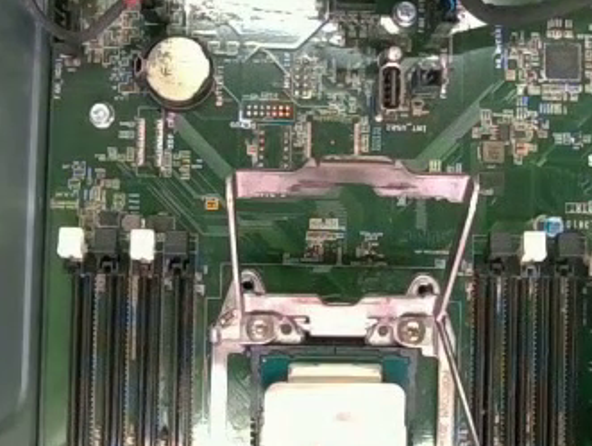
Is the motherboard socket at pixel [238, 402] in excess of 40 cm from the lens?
Nope.
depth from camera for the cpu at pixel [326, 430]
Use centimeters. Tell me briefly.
21.1 cm.
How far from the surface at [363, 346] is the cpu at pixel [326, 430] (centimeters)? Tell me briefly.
Close to 2.8 cm.
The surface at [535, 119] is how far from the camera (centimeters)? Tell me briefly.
That's 22.7 cm.
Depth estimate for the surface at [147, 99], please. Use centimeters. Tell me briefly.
It's 22.5 cm away.
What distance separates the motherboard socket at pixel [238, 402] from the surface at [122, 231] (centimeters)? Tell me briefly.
6.4 cm
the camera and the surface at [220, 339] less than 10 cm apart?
Nope.
